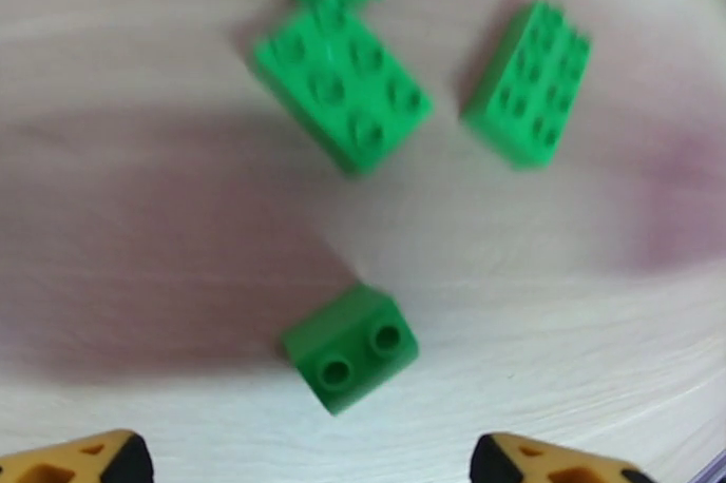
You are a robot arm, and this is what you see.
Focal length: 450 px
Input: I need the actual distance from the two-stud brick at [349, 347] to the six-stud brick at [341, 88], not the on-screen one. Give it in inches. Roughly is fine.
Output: 3 inches.
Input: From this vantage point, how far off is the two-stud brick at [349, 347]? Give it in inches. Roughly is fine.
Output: 4 inches.
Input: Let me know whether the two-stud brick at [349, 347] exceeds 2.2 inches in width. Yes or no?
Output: No.
